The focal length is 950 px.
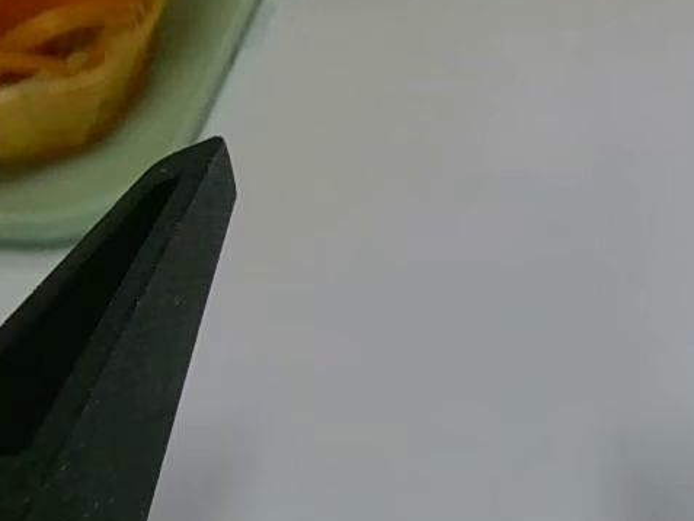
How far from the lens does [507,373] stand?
22.8cm

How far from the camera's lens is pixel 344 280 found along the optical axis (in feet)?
0.837

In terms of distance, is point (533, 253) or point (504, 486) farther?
point (533, 253)

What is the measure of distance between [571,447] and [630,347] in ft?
0.113

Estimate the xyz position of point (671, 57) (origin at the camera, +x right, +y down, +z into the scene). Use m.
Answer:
(0.115, -0.072, 0.321)

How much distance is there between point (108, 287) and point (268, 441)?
12.3 centimetres

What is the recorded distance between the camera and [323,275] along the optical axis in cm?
25.8

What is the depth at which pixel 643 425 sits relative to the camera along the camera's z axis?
0.213m

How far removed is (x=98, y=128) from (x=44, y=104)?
0.103 ft

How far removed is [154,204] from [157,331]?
0.018m

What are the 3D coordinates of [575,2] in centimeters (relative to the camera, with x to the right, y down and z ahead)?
(8.9, -10.0, 35.5)

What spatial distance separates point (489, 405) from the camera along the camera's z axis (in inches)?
8.72

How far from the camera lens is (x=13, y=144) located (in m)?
0.282

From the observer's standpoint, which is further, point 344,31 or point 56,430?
point 344,31

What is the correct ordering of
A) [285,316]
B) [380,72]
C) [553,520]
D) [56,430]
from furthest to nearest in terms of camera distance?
[380,72]
[285,316]
[553,520]
[56,430]

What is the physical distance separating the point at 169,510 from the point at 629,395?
106 millimetres

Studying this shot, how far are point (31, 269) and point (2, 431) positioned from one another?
189 millimetres

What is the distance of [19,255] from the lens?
0.904 ft

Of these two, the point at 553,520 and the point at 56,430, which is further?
the point at 553,520

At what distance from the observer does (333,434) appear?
221 millimetres

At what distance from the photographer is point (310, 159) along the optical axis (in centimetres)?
29.4

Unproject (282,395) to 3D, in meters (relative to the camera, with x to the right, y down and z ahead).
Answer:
(-0.014, 0.031, 0.230)

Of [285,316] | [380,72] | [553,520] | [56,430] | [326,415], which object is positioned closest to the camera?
[56,430]
